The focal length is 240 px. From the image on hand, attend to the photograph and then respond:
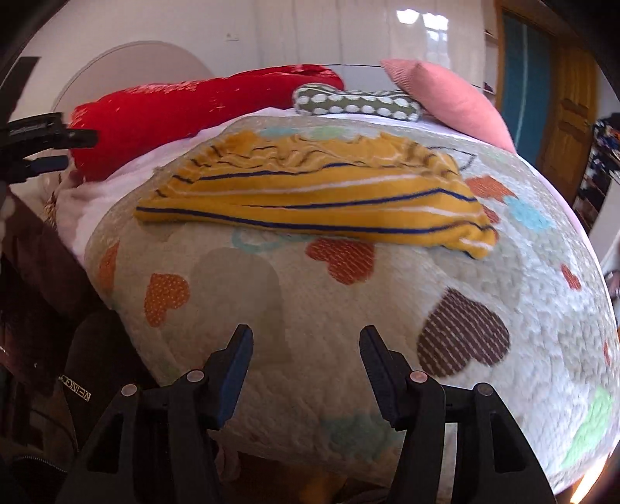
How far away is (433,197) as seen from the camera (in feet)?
0.614

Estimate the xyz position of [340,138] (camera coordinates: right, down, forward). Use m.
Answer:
(0.074, -0.276, 0.455)

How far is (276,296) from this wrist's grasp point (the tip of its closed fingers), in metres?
0.054

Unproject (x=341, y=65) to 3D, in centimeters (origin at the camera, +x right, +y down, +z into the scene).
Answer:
(33.1, -183.0, 156.9)

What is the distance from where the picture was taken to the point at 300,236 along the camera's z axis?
8.55 inches

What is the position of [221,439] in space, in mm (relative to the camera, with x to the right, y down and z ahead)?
(-61, 126, 134)

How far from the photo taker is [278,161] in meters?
0.254

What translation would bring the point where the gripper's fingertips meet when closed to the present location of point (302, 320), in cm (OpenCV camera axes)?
(-0.4, 0.0, 3.3)

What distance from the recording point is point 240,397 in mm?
143

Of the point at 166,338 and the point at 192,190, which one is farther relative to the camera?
the point at 192,190

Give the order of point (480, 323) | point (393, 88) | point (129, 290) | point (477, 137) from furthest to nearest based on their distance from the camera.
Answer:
point (393, 88), point (477, 137), point (129, 290), point (480, 323)

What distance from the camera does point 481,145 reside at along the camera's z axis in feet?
1.454

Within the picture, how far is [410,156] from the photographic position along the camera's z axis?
0.915ft

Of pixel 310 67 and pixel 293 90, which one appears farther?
pixel 310 67

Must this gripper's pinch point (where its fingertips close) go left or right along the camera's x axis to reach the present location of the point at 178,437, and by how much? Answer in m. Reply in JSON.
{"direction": "left", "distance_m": 0.036}

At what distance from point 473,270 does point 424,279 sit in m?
0.058

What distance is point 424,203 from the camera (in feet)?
0.614

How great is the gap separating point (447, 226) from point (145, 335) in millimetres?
300

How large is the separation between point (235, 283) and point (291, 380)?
90mm

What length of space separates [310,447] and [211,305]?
0.429 ft

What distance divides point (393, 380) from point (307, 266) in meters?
0.125

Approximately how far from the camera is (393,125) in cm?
54.9

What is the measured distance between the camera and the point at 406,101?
55.8 centimetres

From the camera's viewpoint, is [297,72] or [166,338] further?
[297,72]

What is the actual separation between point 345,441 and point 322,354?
0.060 meters

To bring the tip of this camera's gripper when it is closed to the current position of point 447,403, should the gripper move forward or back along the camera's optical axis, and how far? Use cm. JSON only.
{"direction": "back", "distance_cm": 6.6}

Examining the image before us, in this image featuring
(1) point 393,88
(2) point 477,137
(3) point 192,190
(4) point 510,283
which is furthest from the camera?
(1) point 393,88
